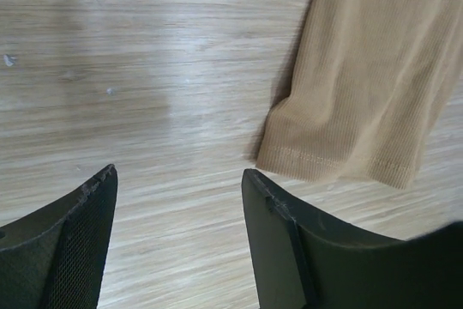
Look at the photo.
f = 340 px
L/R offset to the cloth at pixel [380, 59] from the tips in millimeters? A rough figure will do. It comes to 135 mm right.
